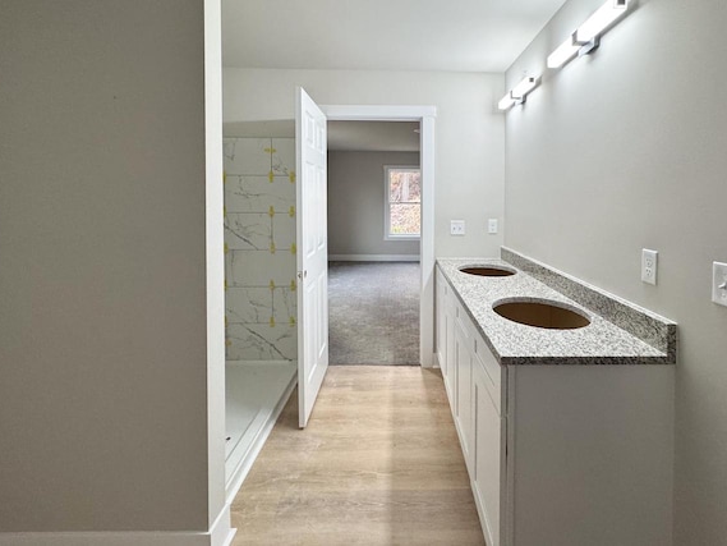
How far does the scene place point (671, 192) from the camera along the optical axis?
5.53 ft

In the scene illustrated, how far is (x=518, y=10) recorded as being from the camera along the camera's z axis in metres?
2.78

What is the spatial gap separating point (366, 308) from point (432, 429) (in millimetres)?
3534

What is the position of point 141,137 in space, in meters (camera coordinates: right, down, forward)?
(-0.75, -0.46, 1.77)

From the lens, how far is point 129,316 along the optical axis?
181 centimetres

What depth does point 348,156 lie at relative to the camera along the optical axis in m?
11.2

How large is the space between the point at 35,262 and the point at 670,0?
2251mm

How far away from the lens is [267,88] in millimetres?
3856

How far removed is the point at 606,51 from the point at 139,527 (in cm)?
255

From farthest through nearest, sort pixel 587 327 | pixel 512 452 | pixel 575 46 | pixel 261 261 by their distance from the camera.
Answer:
1. pixel 261 261
2. pixel 575 46
3. pixel 587 327
4. pixel 512 452

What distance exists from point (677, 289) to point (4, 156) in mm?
2227

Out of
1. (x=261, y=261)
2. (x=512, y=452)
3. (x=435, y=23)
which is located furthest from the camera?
(x=261, y=261)

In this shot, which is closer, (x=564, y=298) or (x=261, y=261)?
(x=564, y=298)

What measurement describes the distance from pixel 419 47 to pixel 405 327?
2897 mm

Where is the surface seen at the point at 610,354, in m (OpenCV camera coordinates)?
(0.73, 0.24, 1.57)

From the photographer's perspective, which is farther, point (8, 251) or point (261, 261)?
point (261, 261)

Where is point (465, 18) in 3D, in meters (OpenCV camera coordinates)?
(0.56, -1.38, 2.87)

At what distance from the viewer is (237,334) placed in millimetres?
4253

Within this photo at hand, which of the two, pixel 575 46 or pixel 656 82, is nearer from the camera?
pixel 656 82

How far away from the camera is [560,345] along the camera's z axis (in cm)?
164

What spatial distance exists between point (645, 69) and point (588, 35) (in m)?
0.45

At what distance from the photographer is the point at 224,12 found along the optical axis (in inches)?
110

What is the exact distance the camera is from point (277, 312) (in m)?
4.21
